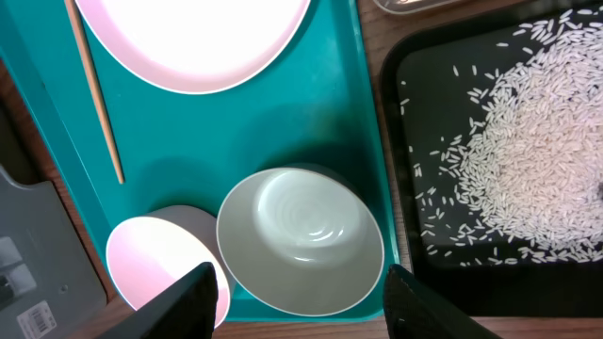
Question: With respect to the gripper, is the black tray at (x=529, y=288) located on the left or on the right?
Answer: right

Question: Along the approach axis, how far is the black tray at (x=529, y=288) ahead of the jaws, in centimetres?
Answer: 9.8 centimetres

